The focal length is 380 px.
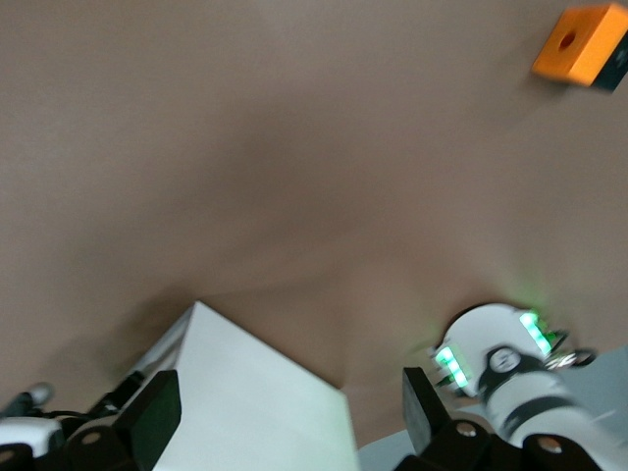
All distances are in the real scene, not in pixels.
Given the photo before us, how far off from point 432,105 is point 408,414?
0.450 metres

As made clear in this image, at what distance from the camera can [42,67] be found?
0.447 m

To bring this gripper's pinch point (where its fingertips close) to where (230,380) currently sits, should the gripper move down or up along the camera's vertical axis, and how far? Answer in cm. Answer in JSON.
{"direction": "down", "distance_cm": 14.4}

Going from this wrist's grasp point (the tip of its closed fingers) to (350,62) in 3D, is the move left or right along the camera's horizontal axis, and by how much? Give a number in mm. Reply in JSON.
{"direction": "right", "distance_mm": 53}

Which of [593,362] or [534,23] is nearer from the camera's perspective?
[534,23]

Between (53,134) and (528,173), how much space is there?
2.158 feet

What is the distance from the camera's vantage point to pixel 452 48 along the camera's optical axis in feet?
1.540

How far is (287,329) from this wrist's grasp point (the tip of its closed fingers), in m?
0.516

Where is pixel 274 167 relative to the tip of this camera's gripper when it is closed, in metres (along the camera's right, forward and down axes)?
(-0.047, 0.363, -0.156)

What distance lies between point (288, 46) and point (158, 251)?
34.8 cm

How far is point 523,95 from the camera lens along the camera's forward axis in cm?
50.3

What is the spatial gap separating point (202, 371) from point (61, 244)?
0.286 m

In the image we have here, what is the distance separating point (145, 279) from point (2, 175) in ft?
0.762

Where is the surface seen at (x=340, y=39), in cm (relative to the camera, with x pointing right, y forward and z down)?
(2.9, 45.6, -23.8)

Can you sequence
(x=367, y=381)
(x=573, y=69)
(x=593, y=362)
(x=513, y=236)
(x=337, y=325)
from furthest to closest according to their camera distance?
(x=593, y=362) → (x=367, y=381) → (x=337, y=325) → (x=513, y=236) → (x=573, y=69)

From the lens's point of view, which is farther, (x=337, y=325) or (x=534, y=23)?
(x=337, y=325)

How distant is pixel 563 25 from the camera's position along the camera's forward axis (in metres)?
0.452

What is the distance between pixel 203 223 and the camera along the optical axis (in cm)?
55.9

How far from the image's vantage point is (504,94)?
501 mm

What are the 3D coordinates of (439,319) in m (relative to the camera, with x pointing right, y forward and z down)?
(0.222, 0.684, 0.149)

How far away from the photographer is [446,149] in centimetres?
53.2

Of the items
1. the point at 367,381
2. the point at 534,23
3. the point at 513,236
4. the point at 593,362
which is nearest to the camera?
the point at 534,23

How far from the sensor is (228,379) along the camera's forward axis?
0.535m

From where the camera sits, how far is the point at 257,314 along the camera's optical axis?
64.7cm

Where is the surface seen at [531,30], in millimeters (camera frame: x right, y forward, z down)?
(267, 466, -256)

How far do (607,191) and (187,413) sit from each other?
677mm

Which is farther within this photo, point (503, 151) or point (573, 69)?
point (503, 151)
